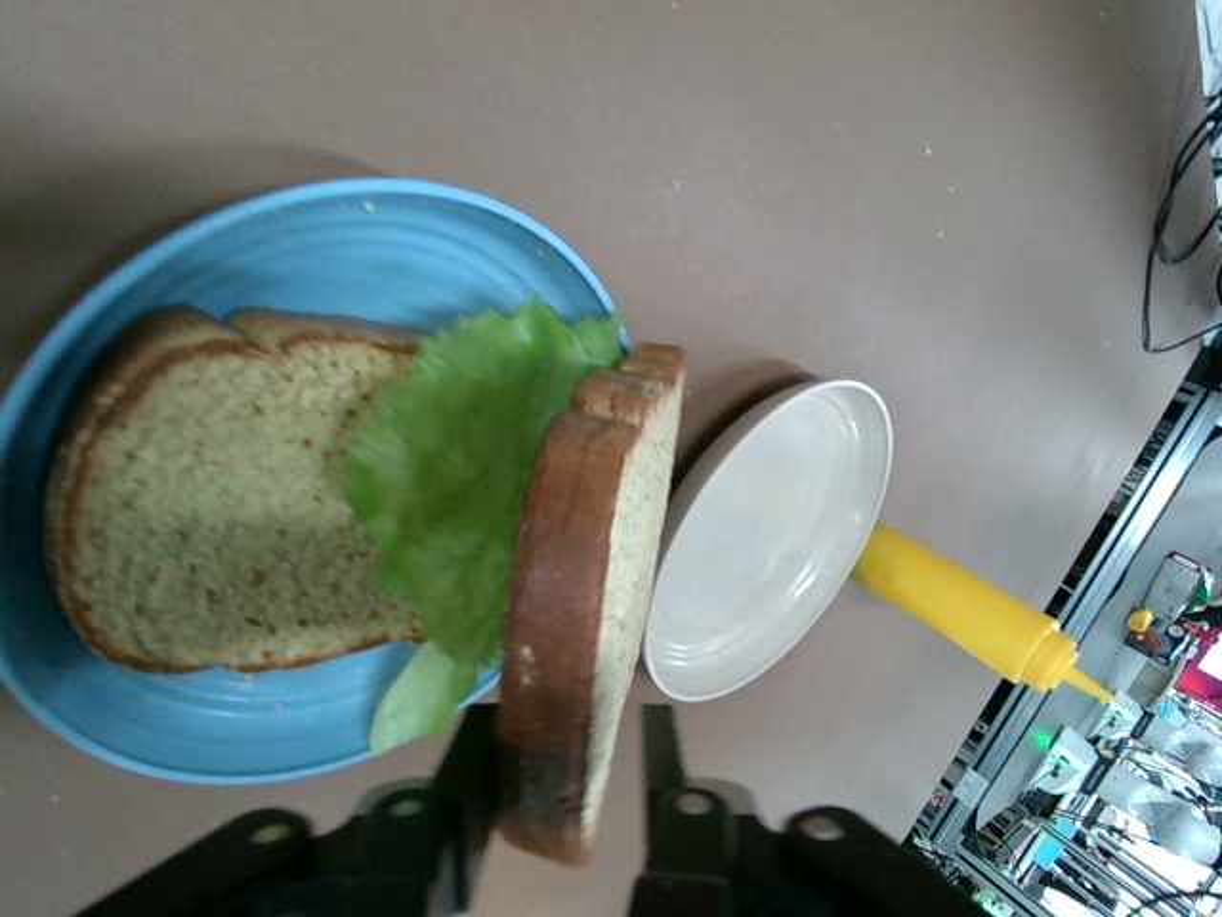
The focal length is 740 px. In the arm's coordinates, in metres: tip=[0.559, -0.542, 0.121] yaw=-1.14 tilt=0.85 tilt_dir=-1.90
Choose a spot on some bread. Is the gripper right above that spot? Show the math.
Bread: at (600, 478)
Spot straight below the gripper: (455, 617)
Offset right in the image ≈ 0.008 m
Offset up in the image ≈ 0.072 m
Image right, in the arm's axes = (cos(yaw), sin(yaw)) = (cos(-1.14), sin(-1.14)) = (0.418, -0.909)
Image up, in the arm's axes = (-sin(yaw), cos(yaw)) = (0.909, 0.418)
Move = offset right * image right + offset up * image up = 0.008 * (0.418, -0.909) + 0.072 * (0.909, 0.418) = (0.069, 0.023) m
Goal = tip + move = (0.559, -0.542) + (0.069, 0.023) = (0.628, -0.519) m
Distance to move = sqrt(0.069^2 + 0.023^2) = 0.073 m
Lined up (within 0.02 m)? 0.073 >= 0.02, so no
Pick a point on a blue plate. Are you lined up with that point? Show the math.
Blue plate: at (384, 249)
Spot straight below the gripper: (455, 617)
Offset right in the image ≈ 0.028 m (measured in the arm's xy plane; from this camera angle, the point appears left of the landing spot)
Offset up in the image ≈ 0.074 m
Image right, in the arm's axes = (cos(yaw), sin(yaw)) = (cos(-1.14), sin(-1.14)) = (0.418, -0.909)
Image up, in the arm's axes = (-sin(yaw), cos(yaw)) = (0.909, 0.418)
Move = offset right * image right + offset up * image up = 0.028 * (0.418, -0.909) + 0.074 * (0.909, 0.418) = (0.079, 0.005) m
Goal = tip + move = (0.559, -0.542) + (0.079, 0.005) = (0.638, -0.537) m
Distance to move = sqrt(0.079^2 + 0.005^2) = 0.079 m
Lined up (within 0.02 m)? 0.079 >= 0.02, so no
